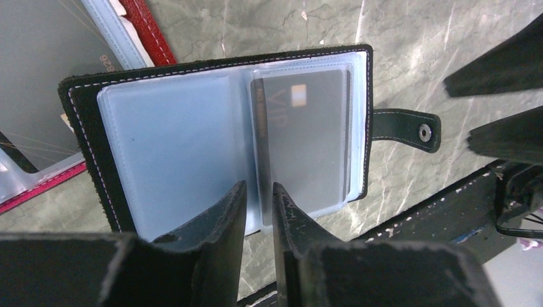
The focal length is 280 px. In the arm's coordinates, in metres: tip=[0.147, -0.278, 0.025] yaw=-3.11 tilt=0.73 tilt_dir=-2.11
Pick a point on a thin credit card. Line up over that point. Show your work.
Thin credit card: at (300, 118)
Going straight down, the gripper lands at: (257, 185)
Error right in the image ≈ 0.025 m
Error up in the image ≈ 0.035 m
Image right, in the arm's axes = (cos(yaw), sin(yaw)) = (cos(-3.11), sin(-3.11)) = (-1.000, -0.032)
Image up, in the arm's axes = (-sin(yaw), cos(yaw)) = (0.032, -1.000)
Move = error right * image right + error up * image up = 0.025 * (-1.000, -0.032) + 0.035 * (0.032, -1.000) = (-0.024, -0.036) m
New position = tip + move = (0.147, -0.278) + (-0.024, -0.036) = (0.123, -0.314) m
Length of the move = sqrt((-0.024)^2 + (-0.036)^2) = 0.043 m
Lined up already (within 0.02 m)? 0.043 >= 0.02, so no
